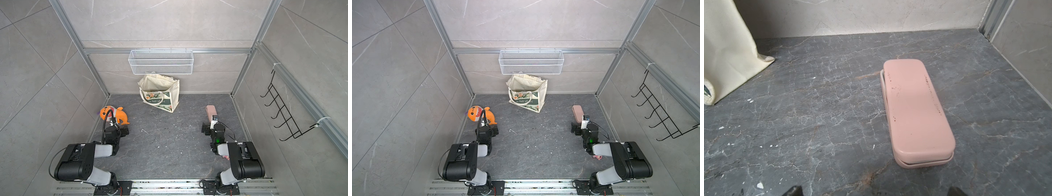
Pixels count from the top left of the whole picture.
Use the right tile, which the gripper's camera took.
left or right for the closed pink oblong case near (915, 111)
right
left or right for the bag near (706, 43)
left
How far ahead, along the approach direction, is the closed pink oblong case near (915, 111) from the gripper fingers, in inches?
4.1 in
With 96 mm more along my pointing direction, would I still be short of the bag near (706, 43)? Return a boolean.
true
